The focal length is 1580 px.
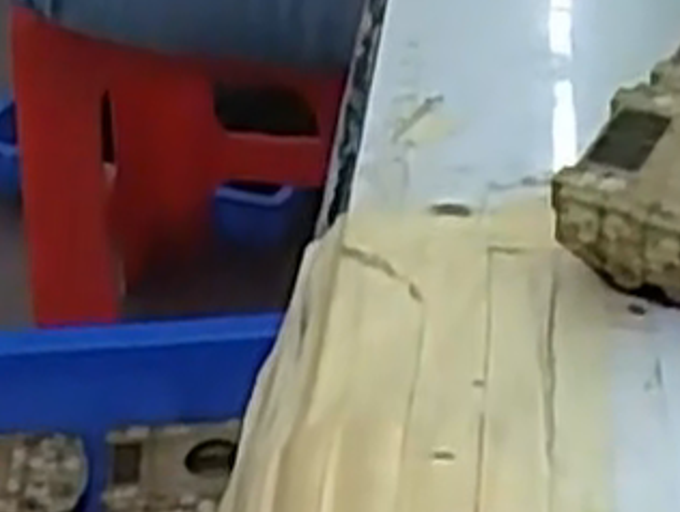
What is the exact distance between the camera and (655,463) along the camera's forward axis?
11.76 inches

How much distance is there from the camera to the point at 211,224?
5.245 feet

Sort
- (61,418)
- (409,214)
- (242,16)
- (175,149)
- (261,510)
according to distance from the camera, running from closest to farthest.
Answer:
(261,510), (409,214), (61,418), (242,16), (175,149)

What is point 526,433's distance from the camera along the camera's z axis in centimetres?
30.1

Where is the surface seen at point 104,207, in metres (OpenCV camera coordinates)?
(-0.234, -0.048, 1.625)

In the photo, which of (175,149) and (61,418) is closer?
(61,418)

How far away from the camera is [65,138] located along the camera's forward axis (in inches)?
60.38

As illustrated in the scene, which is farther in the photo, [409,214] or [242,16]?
[242,16]

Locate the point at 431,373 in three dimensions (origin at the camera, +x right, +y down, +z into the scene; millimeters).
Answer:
(18, 24, 317)

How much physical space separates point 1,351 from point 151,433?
0.237 feet

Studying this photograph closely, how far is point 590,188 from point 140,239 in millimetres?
1353

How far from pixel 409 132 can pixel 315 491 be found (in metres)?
0.127

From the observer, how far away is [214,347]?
68.9 cm

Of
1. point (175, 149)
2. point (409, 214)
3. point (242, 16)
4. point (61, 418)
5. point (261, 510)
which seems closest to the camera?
point (261, 510)

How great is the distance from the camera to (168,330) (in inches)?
27.15

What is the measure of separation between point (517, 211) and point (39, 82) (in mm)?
1146

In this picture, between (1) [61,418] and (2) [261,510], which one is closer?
(2) [261,510]

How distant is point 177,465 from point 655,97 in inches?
15.28

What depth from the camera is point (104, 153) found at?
154.0cm

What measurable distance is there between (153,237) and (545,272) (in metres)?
1.327

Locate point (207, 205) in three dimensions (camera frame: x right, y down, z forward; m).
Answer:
(-0.128, -0.049, 1.573)

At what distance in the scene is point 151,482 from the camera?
68.7 centimetres

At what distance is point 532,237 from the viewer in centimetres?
35.4
